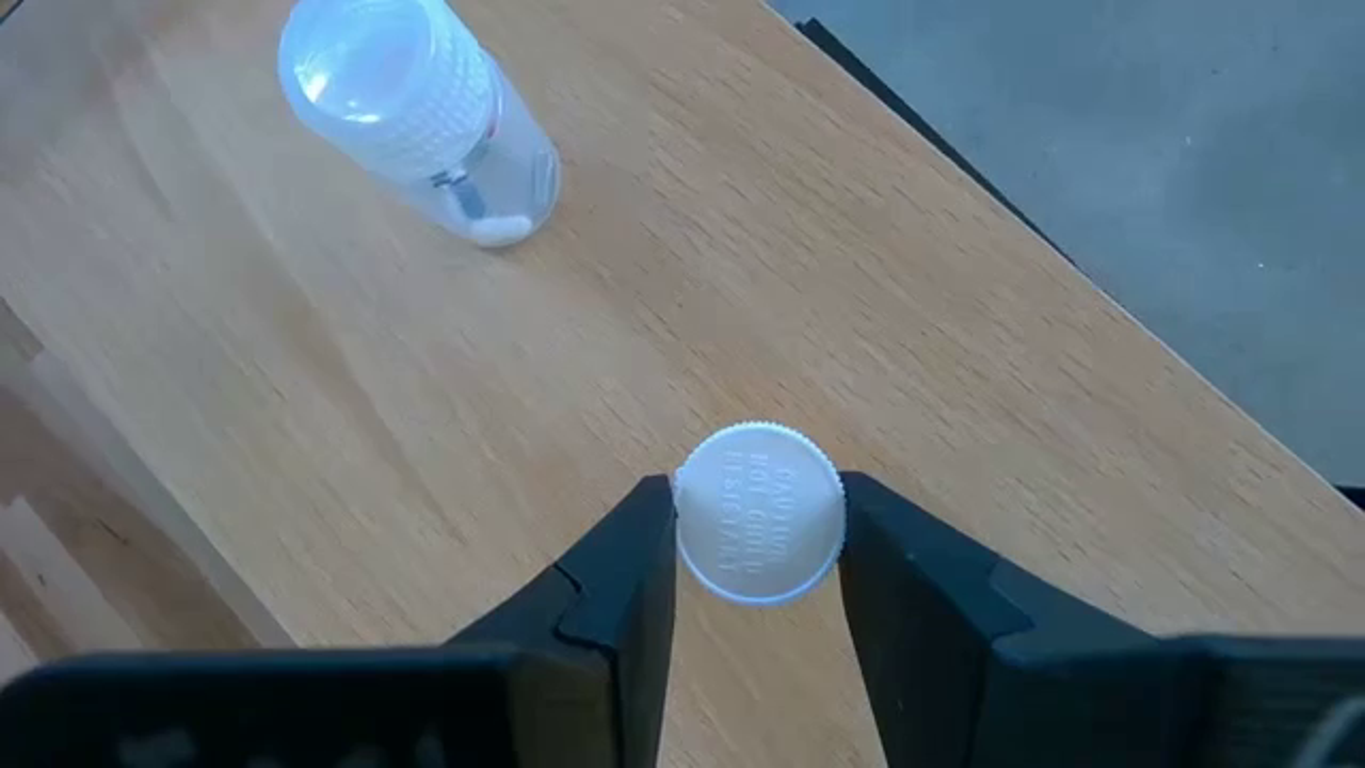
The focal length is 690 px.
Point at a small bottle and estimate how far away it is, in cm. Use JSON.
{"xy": [438, 129], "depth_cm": 12.3}
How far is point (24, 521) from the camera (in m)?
0.329
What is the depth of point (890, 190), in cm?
15.2
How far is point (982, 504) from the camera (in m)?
0.146
